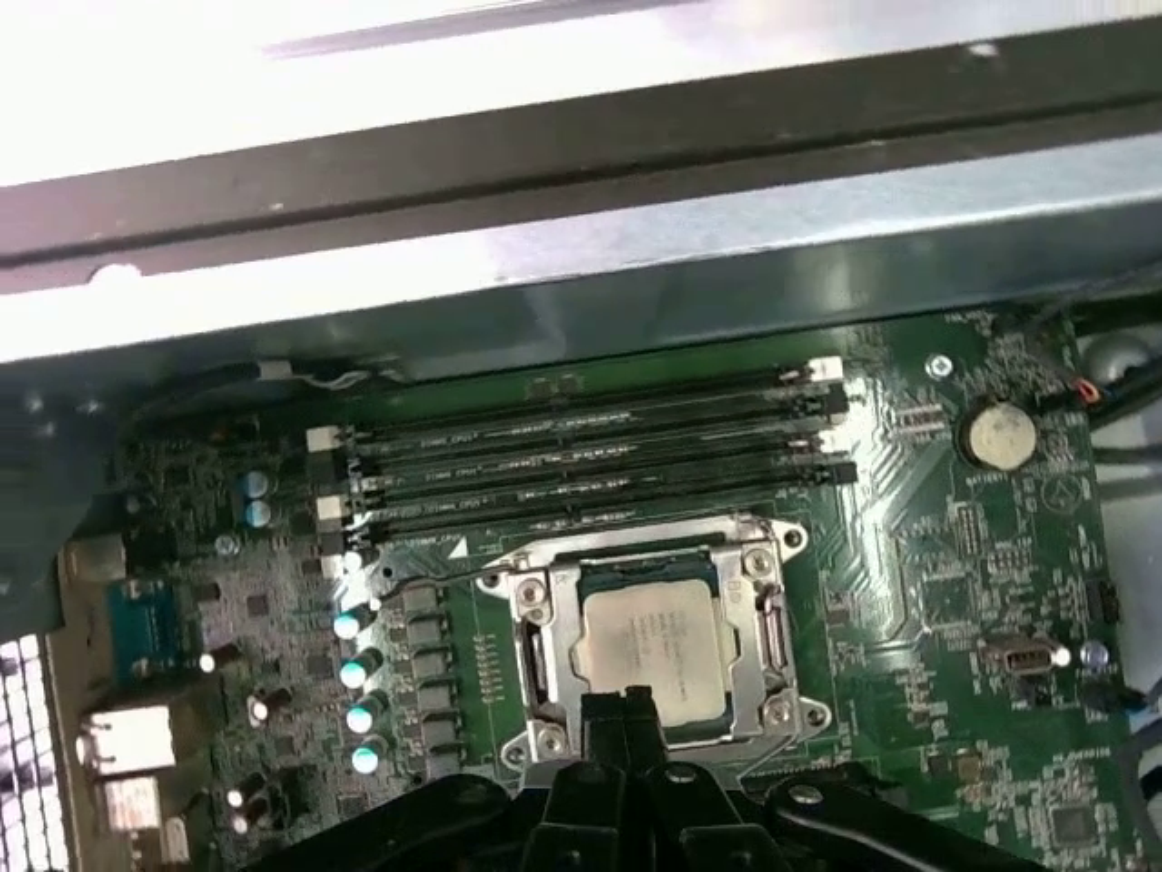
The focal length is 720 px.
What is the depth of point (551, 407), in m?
0.223
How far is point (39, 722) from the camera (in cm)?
18.7
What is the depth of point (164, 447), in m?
0.228
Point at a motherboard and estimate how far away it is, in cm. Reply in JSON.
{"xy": [821, 535], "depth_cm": 22.3}
